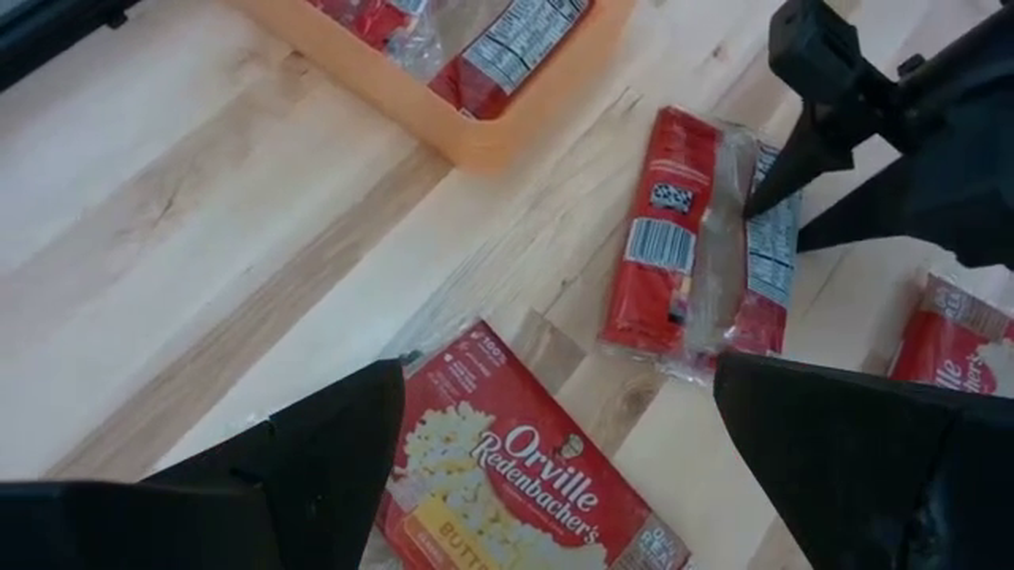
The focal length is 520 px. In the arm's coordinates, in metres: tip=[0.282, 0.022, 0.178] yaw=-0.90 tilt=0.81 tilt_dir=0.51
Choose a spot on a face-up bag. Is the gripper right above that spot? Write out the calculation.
Face-up bag: pixel (523, 485)
Where the gripper would land: (474, 470)
Offset right in the picture ≈ 0.026 m
Offset up in the picture ≈ -0.006 m
Picture right, in the arm's axes = (cos(yaw), sin(yaw)) = (cos(-0.90), sin(-0.90)) = (0.622, -0.783)
Picture up, in the arm's axes = (-sin(yaw), cos(yaw)) = (0.783, 0.622)
Move = offset right · picture right + offset up · picture up = 0.026 · (0.622, -0.783) + (-0.006) · (0.783, 0.622) = (0.011, -0.024) m
New position = tip + move = (0.282, 0.022) + (0.011, -0.024) = (0.293, -0.002) m
Distance to move = √(0.011² + (-0.024)²) = 0.026 m
Lined up (within 0.02 m)? 0.026 ≥ 0.02, so no
